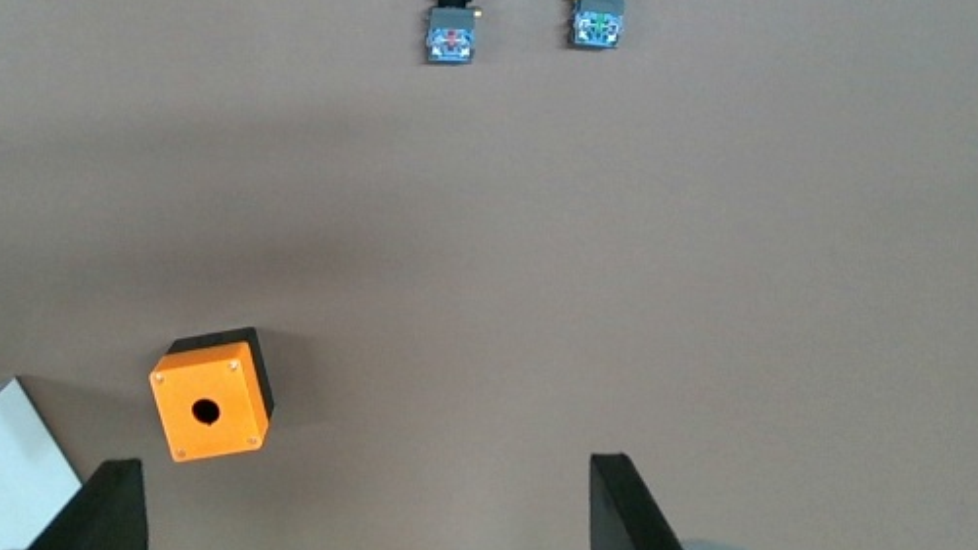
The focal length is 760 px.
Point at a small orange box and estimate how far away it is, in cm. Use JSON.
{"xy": [210, 382], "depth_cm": 57.3}
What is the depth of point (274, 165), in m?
0.60
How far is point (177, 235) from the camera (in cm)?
61.3
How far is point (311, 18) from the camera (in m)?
0.58
